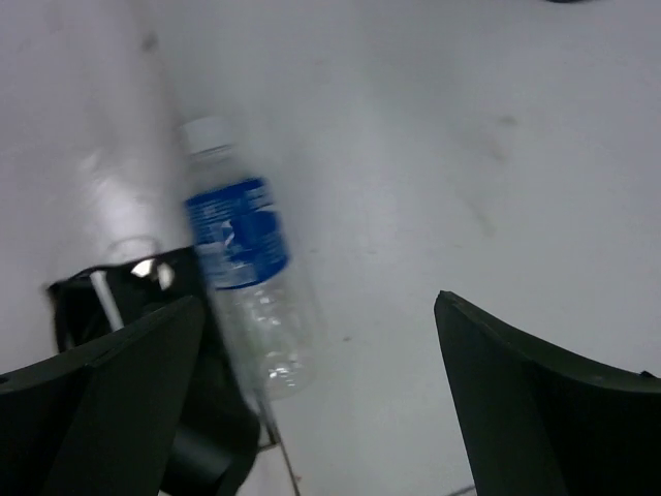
1. Which one is closer up, the surface at (103,61) or the surface at (611,79)?
The surface at (103,61).
2. What's the distance to the surface at (284,155) from the camera position?
About 0.322 m.
3. The surface at (466,119) — depth?
About 0.348 m.
4. Depth to the surface at (274,181), please.
About 0.326 m.
